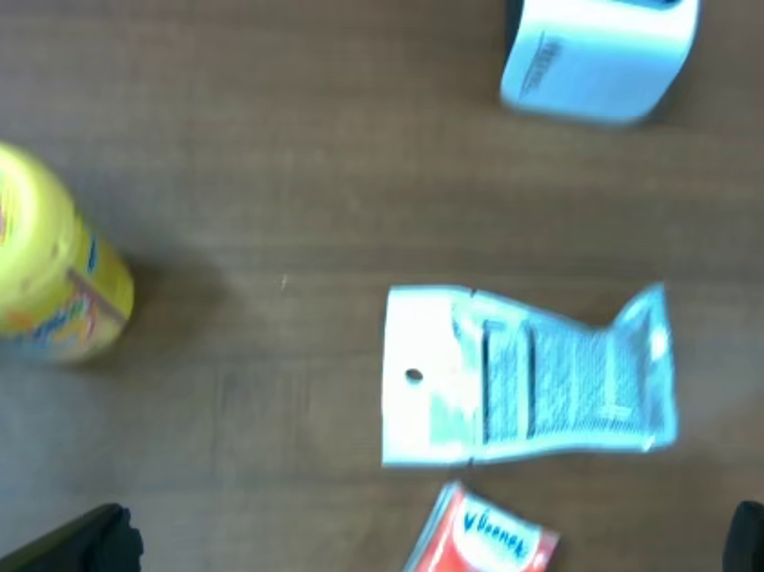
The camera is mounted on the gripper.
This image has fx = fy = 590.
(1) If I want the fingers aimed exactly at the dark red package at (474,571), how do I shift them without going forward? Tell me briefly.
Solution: I'd say 1 inch to the right and 4 inches down.
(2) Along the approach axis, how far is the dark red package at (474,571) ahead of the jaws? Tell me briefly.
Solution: Still 4 inches.
